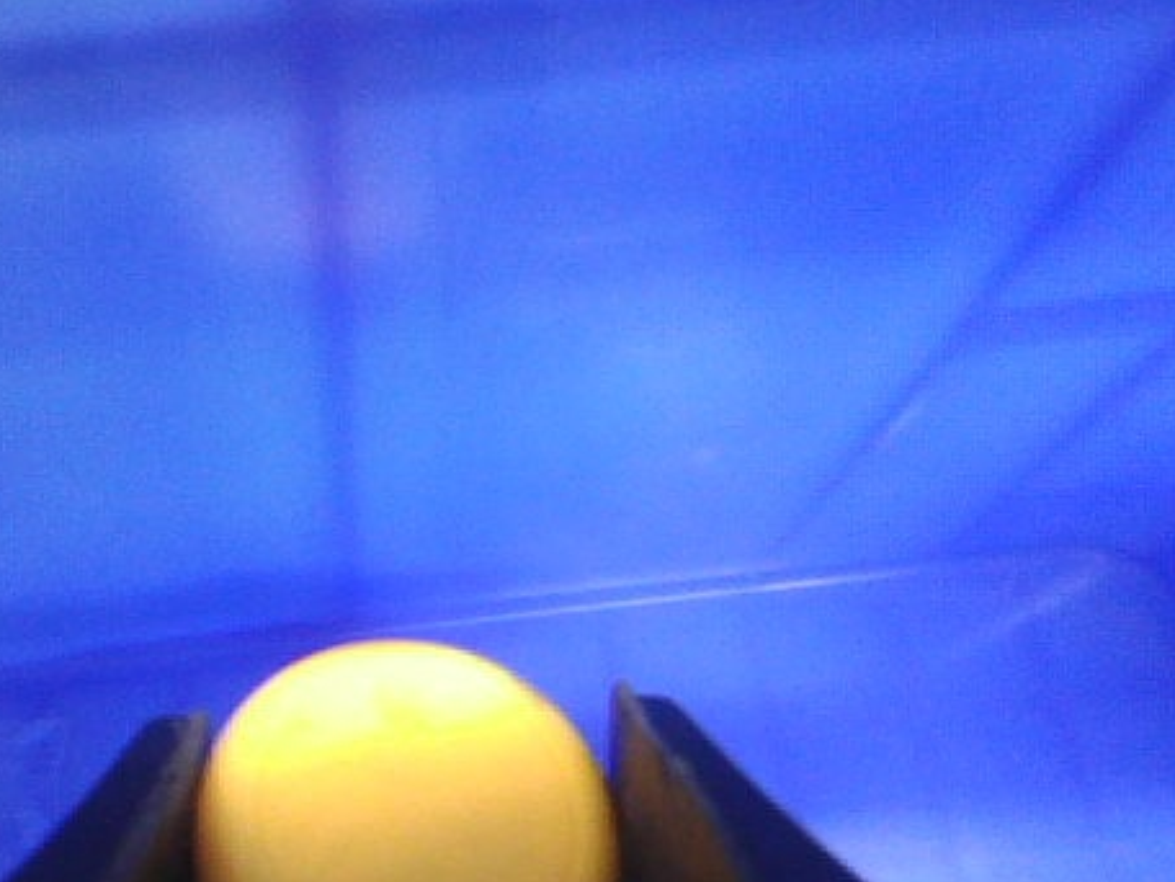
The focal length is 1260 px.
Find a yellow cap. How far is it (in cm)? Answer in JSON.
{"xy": [408, 847], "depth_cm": 9.9}
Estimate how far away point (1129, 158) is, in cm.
10.9
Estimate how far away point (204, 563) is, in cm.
17.3
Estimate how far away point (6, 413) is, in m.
0.127
